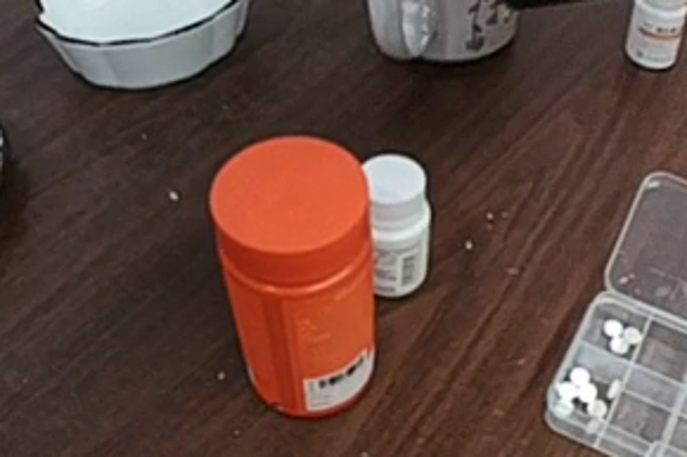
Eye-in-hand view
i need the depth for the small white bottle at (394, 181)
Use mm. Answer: Depth: 319 millimetres.
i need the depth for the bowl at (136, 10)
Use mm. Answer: Depth: 518 millimetres.
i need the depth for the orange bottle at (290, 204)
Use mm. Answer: Depth: 251 millimetres.
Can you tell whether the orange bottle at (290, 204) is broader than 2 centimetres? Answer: yes
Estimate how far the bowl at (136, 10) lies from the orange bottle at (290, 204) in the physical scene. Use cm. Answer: About 31.3 centimetres apart.
